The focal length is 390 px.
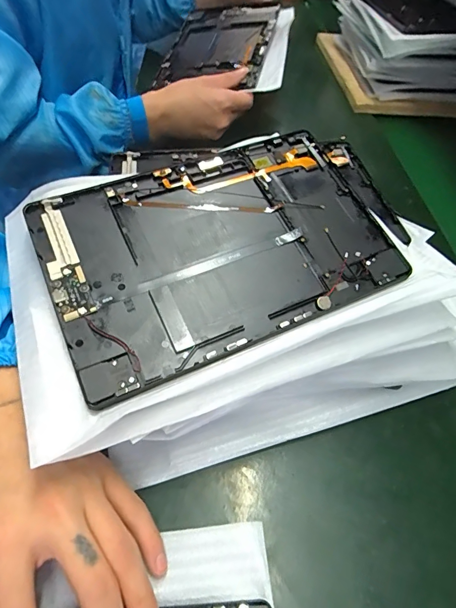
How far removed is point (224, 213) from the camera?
287mm

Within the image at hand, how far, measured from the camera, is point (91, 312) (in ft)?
0.805

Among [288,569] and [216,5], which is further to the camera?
[216,5]

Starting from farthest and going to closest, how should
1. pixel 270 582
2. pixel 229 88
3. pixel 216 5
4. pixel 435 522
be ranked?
pixel 216 5 > pixel 229 88 > pixel 435 522 > pixel 270 582

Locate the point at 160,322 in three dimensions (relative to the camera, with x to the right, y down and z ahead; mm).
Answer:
(-43, 12, 247)

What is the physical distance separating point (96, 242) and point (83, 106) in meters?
0.255

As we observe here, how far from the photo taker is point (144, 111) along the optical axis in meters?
0.462

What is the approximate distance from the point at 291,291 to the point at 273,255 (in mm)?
31

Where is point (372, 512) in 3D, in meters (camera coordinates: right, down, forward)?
(0.096, 0.140, 0.261)

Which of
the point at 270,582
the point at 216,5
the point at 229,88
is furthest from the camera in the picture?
the point at 216,5

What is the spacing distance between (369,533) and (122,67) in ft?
2.056

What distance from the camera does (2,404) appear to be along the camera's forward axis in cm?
25.4

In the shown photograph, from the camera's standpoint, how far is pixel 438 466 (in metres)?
0.279

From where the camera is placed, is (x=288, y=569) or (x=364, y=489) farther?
(x=364, y=489)

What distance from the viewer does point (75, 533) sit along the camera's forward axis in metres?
0.208

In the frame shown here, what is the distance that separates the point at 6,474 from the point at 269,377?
6.35 inches

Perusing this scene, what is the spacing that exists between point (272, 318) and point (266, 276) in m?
0.032

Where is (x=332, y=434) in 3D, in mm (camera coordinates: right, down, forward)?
(76, 95, 284)

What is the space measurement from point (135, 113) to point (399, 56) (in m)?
0.337

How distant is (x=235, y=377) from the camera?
9.33 inches

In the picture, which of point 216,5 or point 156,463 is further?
point 216,5

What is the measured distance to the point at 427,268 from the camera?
10.73 inches

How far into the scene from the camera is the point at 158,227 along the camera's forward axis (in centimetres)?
28.0
